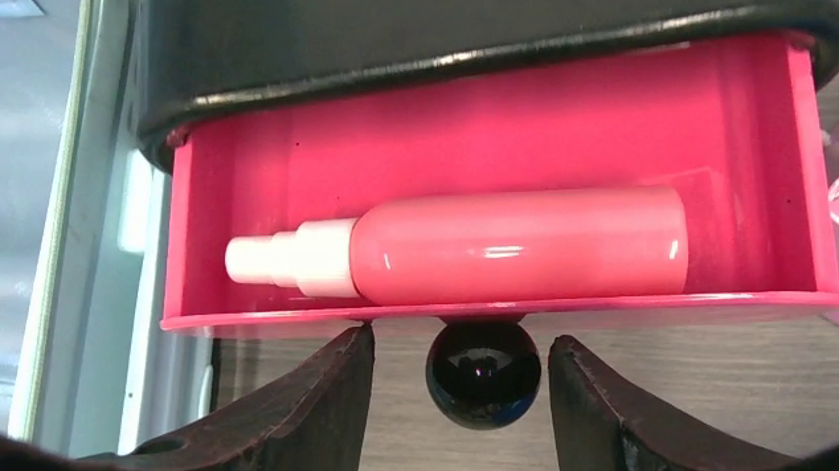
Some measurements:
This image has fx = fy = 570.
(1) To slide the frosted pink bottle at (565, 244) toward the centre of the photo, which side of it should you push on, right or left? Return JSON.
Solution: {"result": "right"}
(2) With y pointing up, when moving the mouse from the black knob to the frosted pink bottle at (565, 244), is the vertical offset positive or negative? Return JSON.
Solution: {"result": "positive"}
